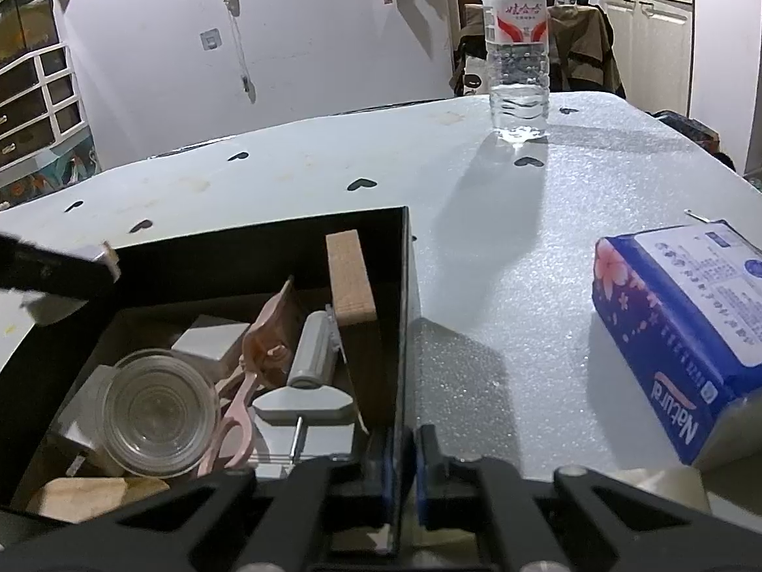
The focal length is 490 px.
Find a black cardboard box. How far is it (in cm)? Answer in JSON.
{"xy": [253, 259], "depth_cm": 25.2}
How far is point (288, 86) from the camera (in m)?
1.22
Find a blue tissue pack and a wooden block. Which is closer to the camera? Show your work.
Blue tissue pack: at (735, 362), depth ≈ 14.8 cm
Wooden block: at (351, 288), depth ≈ 18.8 cm
Comparison: 14.8 < 18.8
Closer to the camera: blue tissue pack
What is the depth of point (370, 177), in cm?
43.9
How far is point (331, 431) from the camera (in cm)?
19.5
